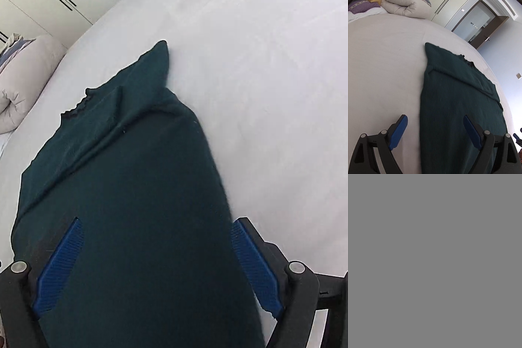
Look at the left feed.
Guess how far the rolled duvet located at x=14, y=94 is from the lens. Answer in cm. That's 115.1 centimeters.
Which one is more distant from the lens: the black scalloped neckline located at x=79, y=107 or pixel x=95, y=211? Probably the black scalloped neckline located at x=79, y=107.
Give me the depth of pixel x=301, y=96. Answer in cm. I'd say 19.5 centimeters.
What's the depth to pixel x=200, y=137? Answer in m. Estimated at 0.253 meters.
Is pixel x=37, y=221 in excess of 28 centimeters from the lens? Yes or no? yes
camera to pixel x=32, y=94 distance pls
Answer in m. That's 1.267 meters.
